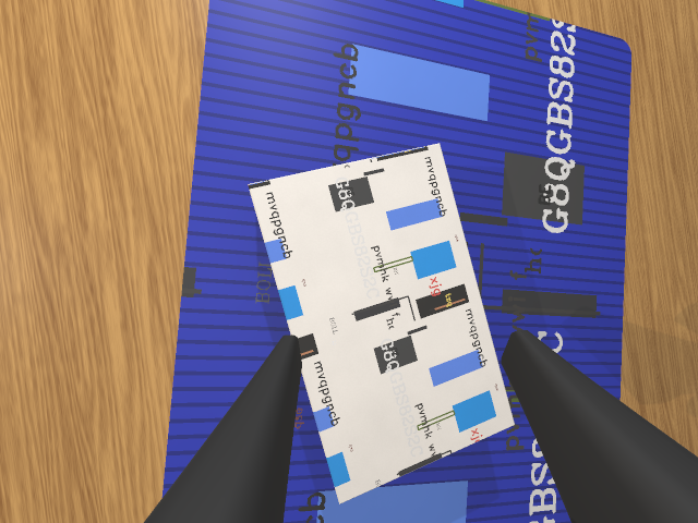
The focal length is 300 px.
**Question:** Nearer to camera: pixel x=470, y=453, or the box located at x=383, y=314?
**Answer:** the box located at x=383, y=314

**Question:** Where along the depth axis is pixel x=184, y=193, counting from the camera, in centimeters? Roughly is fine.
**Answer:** 19 cm

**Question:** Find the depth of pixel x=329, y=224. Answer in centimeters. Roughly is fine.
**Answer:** 17 cm

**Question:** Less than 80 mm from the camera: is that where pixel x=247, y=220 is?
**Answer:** no

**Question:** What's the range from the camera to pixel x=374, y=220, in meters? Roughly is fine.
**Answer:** 0.17 m

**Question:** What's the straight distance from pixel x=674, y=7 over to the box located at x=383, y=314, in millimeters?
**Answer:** 397 mm

